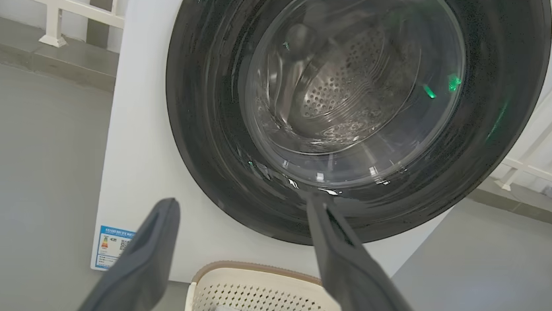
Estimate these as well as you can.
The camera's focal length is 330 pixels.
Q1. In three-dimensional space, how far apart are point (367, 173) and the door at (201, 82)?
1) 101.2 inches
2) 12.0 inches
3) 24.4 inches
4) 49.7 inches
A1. 2

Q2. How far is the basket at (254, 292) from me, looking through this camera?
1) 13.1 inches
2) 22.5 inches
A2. 2

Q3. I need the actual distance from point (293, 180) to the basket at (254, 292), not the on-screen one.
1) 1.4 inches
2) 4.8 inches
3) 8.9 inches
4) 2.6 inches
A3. 3

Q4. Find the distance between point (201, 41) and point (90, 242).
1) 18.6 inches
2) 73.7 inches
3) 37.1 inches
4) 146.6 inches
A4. 1

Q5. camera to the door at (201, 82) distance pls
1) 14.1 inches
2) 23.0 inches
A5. 1

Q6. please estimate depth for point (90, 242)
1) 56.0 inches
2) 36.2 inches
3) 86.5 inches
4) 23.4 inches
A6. 4

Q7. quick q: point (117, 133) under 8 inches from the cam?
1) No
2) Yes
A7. 1

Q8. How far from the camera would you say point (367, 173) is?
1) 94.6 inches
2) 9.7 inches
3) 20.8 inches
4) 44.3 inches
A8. 3

